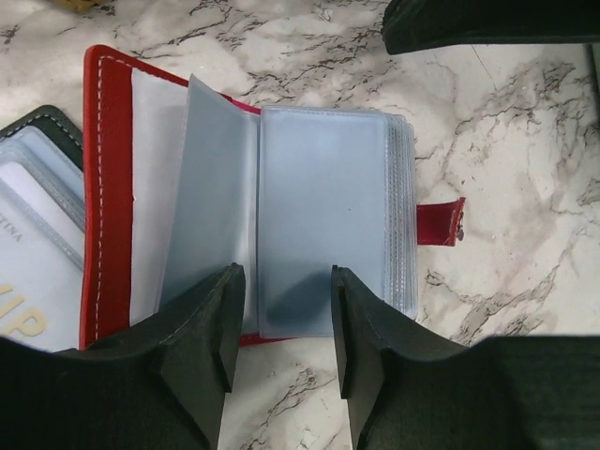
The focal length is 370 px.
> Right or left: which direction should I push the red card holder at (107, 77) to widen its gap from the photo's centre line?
Left.
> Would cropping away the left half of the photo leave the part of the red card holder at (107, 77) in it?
No.
